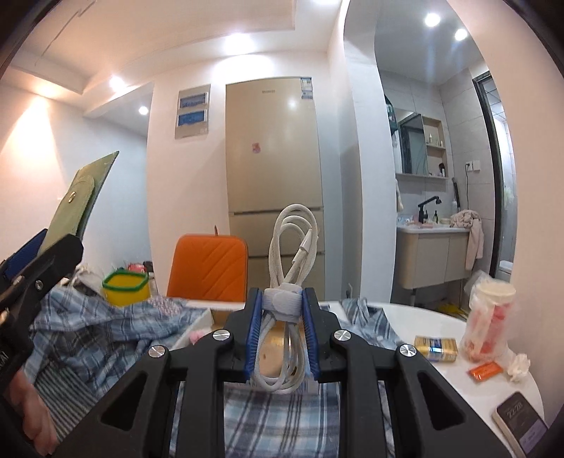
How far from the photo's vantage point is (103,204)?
85.52 inches

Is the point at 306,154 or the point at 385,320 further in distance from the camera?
the point at 306,154

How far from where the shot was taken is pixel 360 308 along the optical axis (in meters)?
0.47

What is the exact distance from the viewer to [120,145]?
2.34 meters

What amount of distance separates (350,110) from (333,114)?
0.40 m

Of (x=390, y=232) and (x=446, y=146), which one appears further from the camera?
(x=446, y=146)

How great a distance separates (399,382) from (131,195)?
3613mm

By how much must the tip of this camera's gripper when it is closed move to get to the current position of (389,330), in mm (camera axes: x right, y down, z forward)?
(222, 158, 250)

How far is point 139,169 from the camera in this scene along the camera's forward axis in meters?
2.82

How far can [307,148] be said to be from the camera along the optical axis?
1.11m

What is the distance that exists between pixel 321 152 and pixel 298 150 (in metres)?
0.57

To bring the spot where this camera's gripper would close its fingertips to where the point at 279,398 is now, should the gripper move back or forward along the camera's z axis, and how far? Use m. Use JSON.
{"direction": "forward", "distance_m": 0.116}

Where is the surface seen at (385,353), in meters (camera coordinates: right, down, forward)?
(0.039, 0.044, 0.067)

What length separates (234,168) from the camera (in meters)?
1.13

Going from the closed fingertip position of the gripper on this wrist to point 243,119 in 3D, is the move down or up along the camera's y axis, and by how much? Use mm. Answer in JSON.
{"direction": "up", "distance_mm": 706}

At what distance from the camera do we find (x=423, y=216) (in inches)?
61.67

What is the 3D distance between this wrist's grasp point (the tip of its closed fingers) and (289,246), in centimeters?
105.3

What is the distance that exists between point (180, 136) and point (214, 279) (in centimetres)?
151.4

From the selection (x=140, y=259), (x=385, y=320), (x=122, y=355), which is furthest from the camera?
(x=140, y=259)

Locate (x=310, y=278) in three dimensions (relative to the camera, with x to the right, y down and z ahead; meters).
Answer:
(0.160, 0.229, 1.201)

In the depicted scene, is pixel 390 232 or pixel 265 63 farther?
pixel 265 63

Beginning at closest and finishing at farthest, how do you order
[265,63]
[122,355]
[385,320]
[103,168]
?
[103,168], [122,355], [385,320], [265,63]

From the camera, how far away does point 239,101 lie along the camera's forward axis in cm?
106.5

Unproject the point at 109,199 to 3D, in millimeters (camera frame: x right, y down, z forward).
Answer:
(-2400, -534, 2278)

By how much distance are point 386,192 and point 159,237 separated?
183.0 centimetres

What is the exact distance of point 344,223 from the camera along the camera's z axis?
1.62 meters

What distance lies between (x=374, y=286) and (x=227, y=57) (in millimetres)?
2294
